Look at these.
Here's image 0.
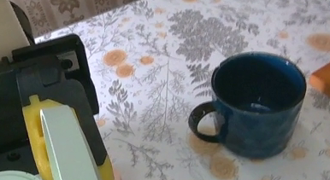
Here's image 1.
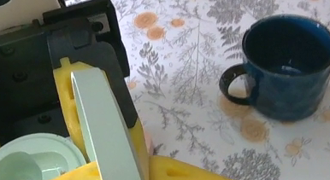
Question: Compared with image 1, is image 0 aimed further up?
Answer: Yes.

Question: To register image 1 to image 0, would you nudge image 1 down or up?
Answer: Down.

